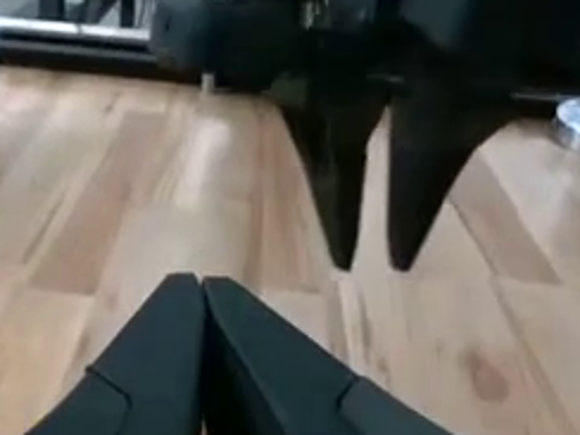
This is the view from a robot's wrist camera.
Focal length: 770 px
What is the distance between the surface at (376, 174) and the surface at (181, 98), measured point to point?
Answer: 20.3 cm or so.
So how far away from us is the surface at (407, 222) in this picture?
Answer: The surface at (407, 222) sits about 33.8 cm away.
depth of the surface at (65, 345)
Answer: Depth: 36.3 cm.
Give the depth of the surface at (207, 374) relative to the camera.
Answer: Roughly 8.4 cm.
